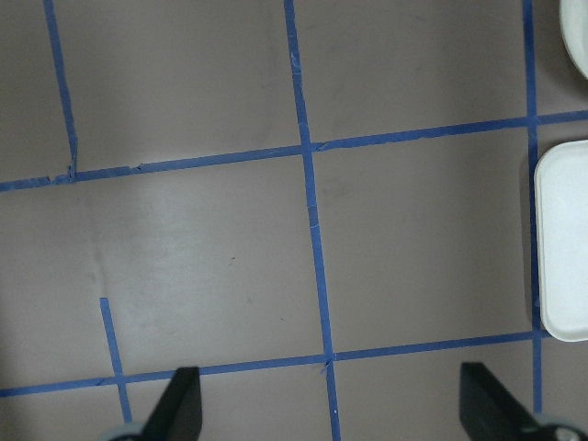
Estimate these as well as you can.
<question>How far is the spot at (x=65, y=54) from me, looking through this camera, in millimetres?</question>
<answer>about 437 millimetres</answer>
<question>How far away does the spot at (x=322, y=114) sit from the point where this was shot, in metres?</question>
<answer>about 0.448 metres</answer>
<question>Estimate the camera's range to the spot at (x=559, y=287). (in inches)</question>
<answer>about 18.7 inches</answer>
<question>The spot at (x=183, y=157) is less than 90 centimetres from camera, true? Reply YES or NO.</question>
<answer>YES</answer>
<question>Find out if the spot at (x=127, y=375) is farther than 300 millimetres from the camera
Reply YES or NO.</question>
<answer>YES</answer>
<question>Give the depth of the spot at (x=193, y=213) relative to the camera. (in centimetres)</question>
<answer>about 46.6 centimetres</answer>
